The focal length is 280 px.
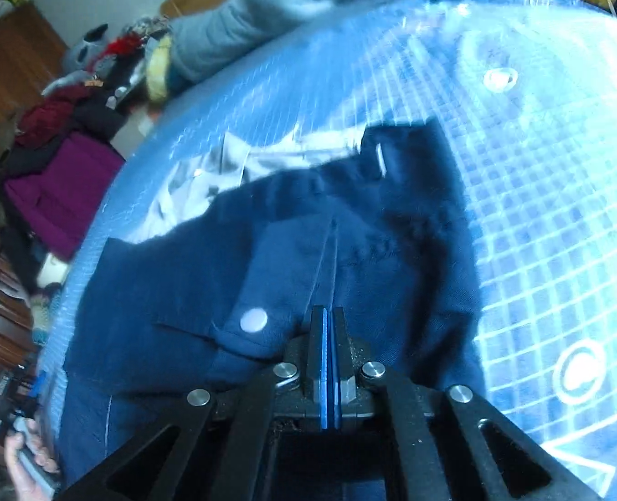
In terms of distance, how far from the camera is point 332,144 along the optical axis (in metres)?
0.246

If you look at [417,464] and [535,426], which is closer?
[417,464]

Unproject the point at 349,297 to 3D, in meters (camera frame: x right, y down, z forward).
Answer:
(0.021, 0.025, 0.145)

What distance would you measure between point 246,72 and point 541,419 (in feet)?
2.736

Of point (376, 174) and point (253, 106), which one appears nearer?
point (376, 174)

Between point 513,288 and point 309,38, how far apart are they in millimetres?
742

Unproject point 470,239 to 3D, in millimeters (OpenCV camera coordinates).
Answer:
(83, -6, 129)

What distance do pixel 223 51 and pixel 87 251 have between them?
2.795 ft

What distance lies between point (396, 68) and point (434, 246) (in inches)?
10.84

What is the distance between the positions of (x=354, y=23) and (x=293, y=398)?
732mm

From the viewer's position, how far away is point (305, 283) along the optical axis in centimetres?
15.5

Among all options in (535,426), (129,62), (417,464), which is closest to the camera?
(417,464)

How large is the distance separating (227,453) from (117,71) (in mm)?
1810

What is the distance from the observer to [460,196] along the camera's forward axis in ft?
0.495

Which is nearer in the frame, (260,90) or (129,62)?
(260,90)

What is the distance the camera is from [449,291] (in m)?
0.114

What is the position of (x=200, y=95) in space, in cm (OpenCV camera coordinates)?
(-36.0, -50.3, 77.8)

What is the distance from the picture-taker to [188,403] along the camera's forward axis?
0.207 ft

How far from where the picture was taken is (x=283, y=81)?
434 mm

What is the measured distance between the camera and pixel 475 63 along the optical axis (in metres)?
0.221

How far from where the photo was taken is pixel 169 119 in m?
0.840

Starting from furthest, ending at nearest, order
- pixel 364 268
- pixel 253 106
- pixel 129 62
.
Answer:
pixel 129 62
pixel 253 106
pixel 364 268

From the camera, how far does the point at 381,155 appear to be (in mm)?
202
